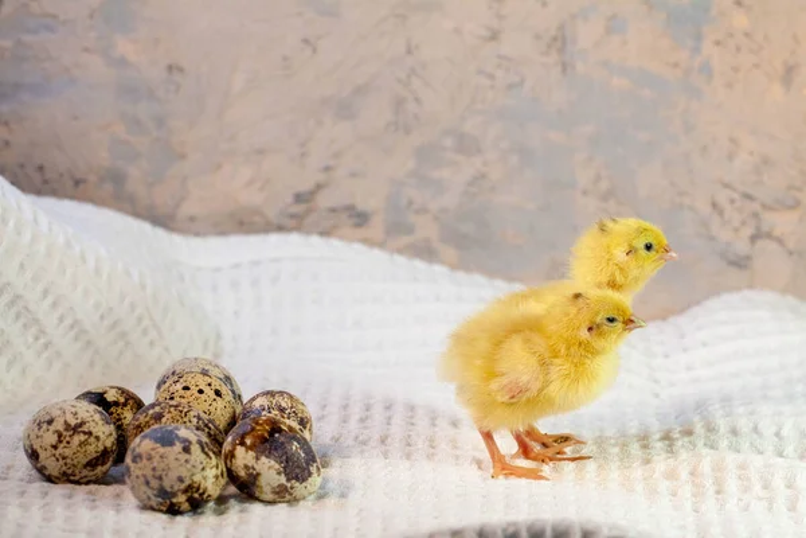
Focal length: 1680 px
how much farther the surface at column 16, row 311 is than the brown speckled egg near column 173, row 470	0.115 m
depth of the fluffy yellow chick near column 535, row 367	0.501 m
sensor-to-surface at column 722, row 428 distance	0.545 m
